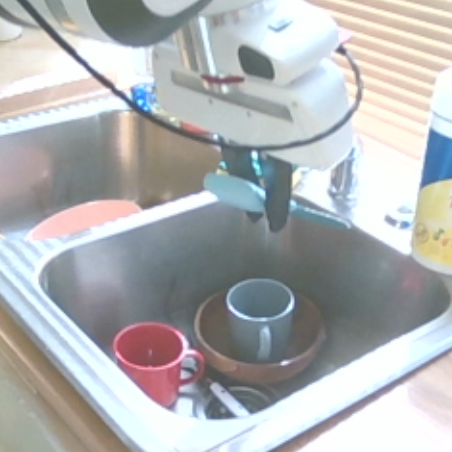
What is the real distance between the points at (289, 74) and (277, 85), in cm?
2.0
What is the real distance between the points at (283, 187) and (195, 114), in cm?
10.0
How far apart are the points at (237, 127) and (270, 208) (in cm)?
8.5
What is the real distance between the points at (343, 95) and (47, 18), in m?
0.214
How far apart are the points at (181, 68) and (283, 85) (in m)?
0.134
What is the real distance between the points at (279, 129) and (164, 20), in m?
0.152
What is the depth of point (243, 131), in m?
0.622
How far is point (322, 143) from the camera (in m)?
0.556
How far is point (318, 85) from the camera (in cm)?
53.9
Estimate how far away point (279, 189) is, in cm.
66.2
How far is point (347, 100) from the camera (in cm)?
55.8
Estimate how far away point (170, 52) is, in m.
0.628
